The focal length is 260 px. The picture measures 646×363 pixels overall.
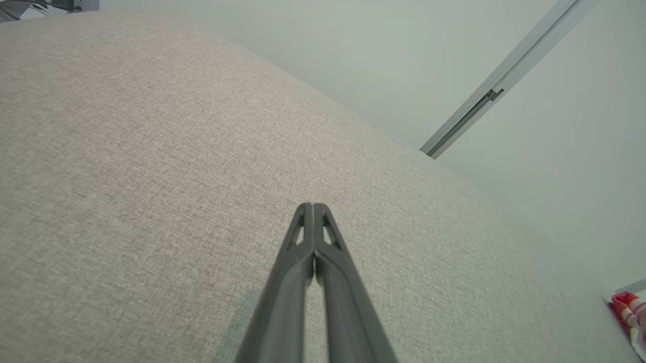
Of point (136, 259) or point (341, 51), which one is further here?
point (341, 51)

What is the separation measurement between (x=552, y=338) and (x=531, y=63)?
2.025ft

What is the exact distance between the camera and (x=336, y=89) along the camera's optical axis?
0.694 metres

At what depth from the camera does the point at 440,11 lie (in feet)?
1.836

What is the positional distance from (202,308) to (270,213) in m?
0.074

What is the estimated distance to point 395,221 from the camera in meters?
0.242

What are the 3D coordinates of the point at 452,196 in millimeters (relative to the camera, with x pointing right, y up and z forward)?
(178, -20, 352)

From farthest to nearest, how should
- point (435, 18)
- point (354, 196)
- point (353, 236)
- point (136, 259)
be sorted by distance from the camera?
point (435, 18) → point (354, 196) → point (353, 236) → point (136, 259)

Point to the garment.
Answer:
(632, 314)

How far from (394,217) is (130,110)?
0.782 ft

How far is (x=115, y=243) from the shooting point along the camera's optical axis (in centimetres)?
12.6

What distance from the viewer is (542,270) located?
1.121 feet

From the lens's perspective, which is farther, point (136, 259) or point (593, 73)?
point (593, 73)

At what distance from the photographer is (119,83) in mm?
204

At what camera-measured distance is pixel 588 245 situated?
0.860m

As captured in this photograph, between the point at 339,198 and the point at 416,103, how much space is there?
56.0 cm

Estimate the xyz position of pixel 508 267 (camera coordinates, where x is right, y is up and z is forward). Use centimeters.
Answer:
(21.7, -10.0, 29.2)

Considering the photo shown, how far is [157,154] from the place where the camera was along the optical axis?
0.172 meters
